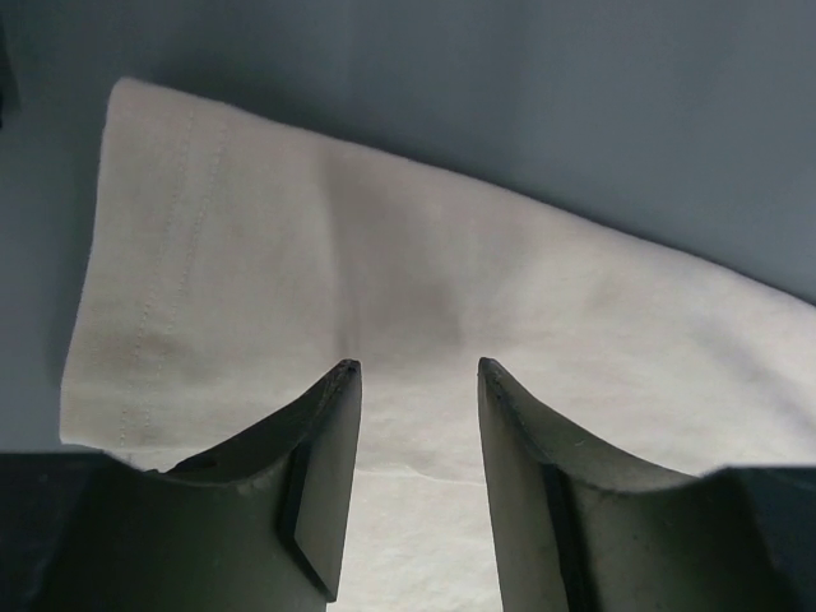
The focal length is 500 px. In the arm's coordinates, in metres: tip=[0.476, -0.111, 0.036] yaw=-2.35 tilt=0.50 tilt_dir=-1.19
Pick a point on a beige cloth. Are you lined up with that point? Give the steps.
Beige cloth: pixel (264, 251)
Spot straight below the gripper: (409, 350)
Error right in the image ≈ -0.041 m
Error up in the image ≈ 0.037 m
Image right, in the arm's axes = (cos(yaw), sin(yaw)) = (cos(-2.35), sin(-2.35)) = (-0.703, -0.711)
Image up, in the arm's axes = (-sin(yaw), cos(yaw)) = (0.711, -0.703)
Move = error right * image right + error up * image up = -0.041 * (-0.703, -0.711) + 0.037 * (0.711, -0.703) = (0.055, 0.003) m
Goal = tip + move = (0.476, -0.111) + (0.055, 0.003) = (0.531, -0.108) m
Length of the move = sqrt(0.055^2 + 0.003^2) = 0.055 m
Lined up (within 0.02 m)? 0.055 >= 0.02, so no
